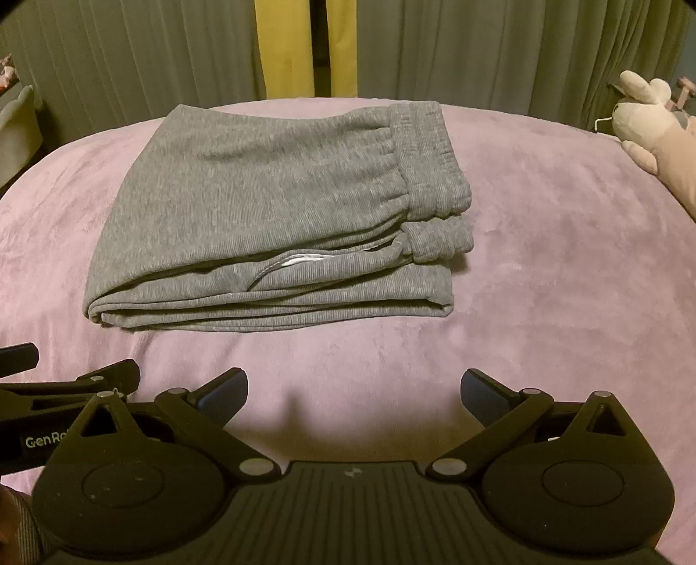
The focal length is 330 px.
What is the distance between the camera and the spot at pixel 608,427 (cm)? roughly 6.3 cm
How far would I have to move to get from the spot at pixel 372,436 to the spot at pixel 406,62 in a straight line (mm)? roughly 1131 mm
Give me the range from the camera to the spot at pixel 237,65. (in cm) roughly 91.2 cm
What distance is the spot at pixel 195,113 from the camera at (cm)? roughly 31.1 cm
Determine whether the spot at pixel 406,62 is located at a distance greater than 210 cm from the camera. no
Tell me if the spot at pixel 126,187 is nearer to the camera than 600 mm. yes
